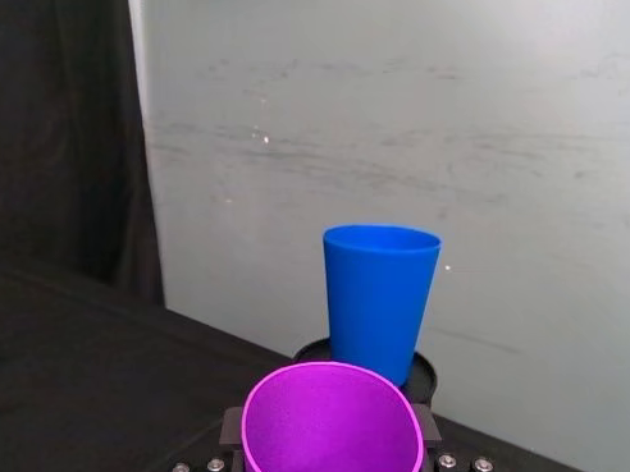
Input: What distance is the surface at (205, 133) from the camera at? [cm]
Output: 90.7 centimeters.
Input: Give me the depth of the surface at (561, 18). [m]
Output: 0.555 meters.
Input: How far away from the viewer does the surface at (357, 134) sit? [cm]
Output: 72.6 centimeters.
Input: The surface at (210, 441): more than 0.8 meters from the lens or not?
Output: Nope.
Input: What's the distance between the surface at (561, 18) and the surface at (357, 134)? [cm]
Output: 27.7 centimeters.
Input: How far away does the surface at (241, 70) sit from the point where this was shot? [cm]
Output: 83.0 centimeters.
